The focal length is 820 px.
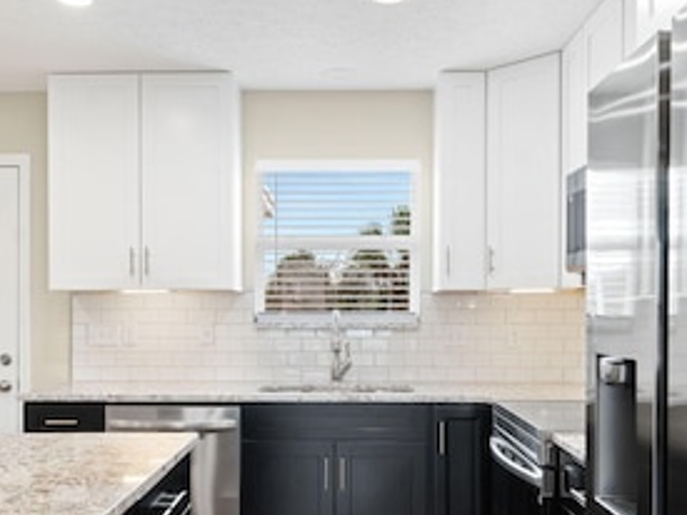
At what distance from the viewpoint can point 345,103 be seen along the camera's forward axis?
4530 mm

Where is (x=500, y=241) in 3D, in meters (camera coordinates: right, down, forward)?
(0.76, -0.07, 3.98)

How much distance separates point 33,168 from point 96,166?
586 mm

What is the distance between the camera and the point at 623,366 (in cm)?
140

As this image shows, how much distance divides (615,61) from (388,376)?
2056 millimetres

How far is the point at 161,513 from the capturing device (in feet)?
6.72

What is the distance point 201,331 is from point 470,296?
1.47 m

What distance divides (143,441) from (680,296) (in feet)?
5.41

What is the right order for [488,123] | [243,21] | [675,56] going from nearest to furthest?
1. [675,56]
2. [243,21]
3. [488,123]

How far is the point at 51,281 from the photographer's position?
4.13m

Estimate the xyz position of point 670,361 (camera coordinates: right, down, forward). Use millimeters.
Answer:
(476, 153, 1191)

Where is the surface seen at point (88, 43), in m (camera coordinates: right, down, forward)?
(-1.14, -0.94, 3.72)

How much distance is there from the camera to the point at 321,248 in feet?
14.7

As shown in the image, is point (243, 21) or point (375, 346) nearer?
point (243, 21)

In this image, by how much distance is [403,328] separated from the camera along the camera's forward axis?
14.5 ft

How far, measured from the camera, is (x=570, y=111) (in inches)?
144

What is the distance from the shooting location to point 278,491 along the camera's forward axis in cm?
379

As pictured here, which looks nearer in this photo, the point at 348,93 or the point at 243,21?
the point at 243,21

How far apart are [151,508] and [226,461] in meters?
1.86

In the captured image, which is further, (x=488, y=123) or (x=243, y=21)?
(x=488, y=123)

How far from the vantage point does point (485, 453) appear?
3711mm

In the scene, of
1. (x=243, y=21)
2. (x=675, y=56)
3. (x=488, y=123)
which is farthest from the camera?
(x=488, y=123)

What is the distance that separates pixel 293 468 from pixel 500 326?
1.38m
